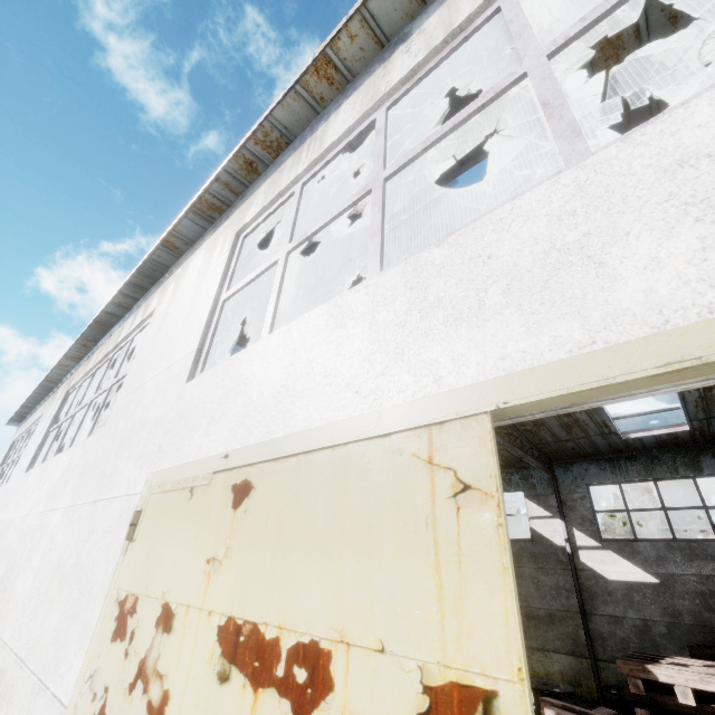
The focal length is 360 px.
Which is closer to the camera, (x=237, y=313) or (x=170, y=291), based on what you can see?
(x=170, y=291)

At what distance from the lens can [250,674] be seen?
1.38m

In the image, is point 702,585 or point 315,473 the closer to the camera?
point 315,473

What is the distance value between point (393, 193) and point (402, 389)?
4.37 m

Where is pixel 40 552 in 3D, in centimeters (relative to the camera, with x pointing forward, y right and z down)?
(433, -384, 236)

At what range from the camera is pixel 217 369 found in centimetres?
300

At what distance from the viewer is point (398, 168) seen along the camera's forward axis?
2.48 metres

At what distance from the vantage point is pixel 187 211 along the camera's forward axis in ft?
17.6

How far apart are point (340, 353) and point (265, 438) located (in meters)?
0.67

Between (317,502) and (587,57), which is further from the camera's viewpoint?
(587,57)

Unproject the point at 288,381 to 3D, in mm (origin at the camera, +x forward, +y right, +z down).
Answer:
(2158, -415, 145)

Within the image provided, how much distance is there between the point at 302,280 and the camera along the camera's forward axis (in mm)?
6727

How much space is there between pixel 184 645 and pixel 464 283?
2.15 metres

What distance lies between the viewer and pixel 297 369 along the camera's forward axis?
2.15 metres

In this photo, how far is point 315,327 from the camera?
2209 mm

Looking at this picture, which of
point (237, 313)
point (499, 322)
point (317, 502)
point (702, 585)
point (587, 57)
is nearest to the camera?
point (499, 322)

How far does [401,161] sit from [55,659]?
4.53m

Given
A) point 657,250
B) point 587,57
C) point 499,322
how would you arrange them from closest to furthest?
point 657,250 < point 499,322 < point 587,57

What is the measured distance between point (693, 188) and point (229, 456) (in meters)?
2.38

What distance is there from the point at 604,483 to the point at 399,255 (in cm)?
1382

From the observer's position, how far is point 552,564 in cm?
1416

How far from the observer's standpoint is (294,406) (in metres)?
2.01

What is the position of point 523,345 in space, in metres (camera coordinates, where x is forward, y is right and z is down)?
(1.23, 0.57, -0.04)
